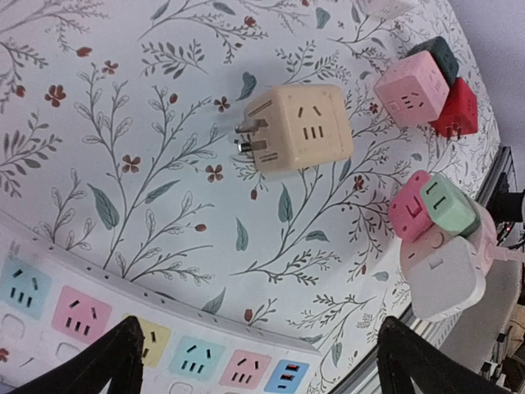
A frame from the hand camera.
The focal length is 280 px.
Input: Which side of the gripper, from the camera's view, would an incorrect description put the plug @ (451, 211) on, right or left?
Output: left
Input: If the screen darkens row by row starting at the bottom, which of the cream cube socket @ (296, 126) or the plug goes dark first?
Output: the plug
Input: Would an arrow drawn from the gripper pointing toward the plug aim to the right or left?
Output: right
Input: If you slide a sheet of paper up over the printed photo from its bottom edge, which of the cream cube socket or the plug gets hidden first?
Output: the plug
